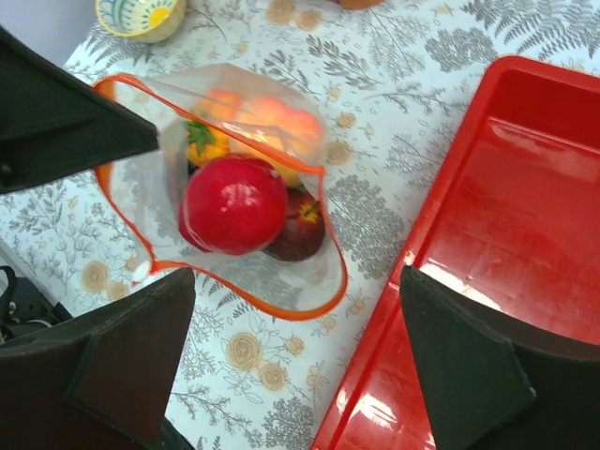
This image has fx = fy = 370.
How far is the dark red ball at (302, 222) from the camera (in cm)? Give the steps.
True size ≈ 5.7 cm
Endpoints: (287, 261), (312, 197)
Size in pixels = √((312 - 287)² + (261 - 197)²) = 69 px
Depth = focal length × true size / size in pixels = 370 × 5.7 / 69 = 30.6 cm
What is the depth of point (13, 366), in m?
0.056
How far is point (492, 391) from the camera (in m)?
0.078
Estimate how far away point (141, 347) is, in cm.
10.0
